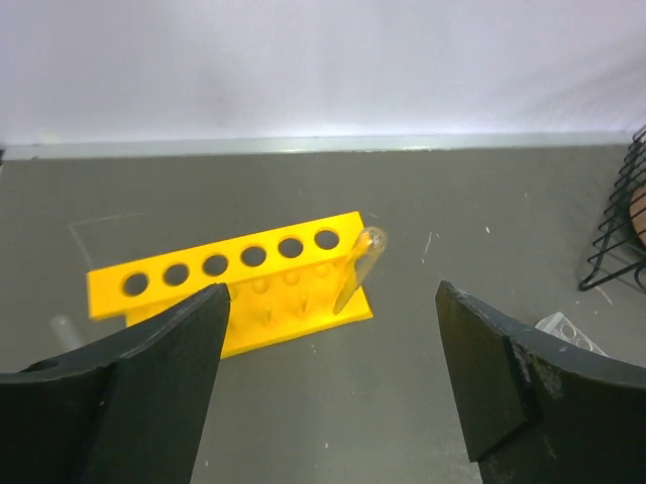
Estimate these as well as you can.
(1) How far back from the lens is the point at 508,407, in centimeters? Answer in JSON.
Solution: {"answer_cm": 8.8}
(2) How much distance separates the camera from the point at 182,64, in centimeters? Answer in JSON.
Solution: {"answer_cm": 40.2}
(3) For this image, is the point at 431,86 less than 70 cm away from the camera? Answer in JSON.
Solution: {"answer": true}
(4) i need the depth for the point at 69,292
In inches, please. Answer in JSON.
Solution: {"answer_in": 15.5}
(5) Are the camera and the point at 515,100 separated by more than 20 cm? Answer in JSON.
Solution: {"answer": true}
